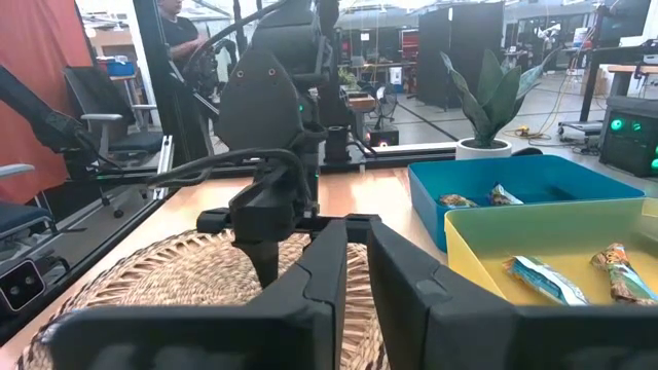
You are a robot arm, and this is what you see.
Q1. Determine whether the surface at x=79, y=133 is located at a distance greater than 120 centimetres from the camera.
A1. No.

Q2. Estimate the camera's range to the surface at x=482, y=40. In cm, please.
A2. 444.3 centimetres.

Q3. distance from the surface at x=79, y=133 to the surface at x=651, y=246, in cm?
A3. 104.1 centimetres.

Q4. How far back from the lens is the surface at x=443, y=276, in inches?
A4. 2.6 inches.

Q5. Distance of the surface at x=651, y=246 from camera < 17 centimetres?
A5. No.

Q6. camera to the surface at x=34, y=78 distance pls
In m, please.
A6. 2.363 metres.

